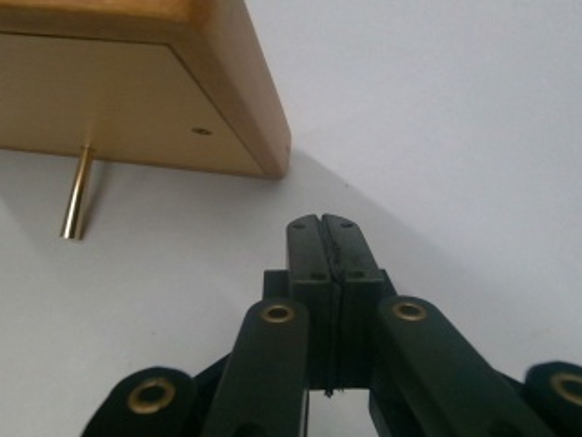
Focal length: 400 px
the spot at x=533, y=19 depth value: 23.4 centimetres
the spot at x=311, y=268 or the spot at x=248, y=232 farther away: The spot at x=248, y=232
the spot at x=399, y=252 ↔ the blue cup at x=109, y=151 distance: Not in frame
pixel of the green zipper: Green zipper not visible
